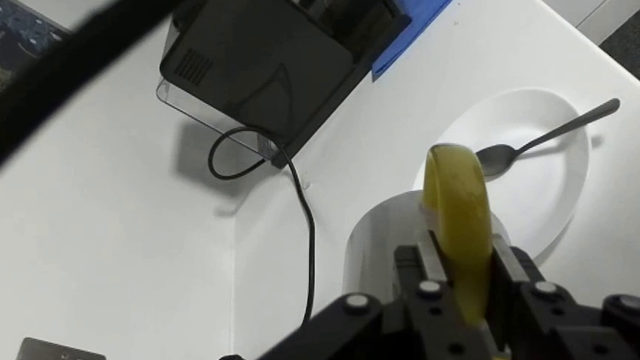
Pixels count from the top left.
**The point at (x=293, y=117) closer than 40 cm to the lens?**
no

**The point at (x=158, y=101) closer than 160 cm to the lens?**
yes

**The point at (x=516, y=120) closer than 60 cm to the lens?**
yes

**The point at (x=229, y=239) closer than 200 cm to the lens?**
yes

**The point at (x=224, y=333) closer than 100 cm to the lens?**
yes

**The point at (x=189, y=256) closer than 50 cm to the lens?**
no

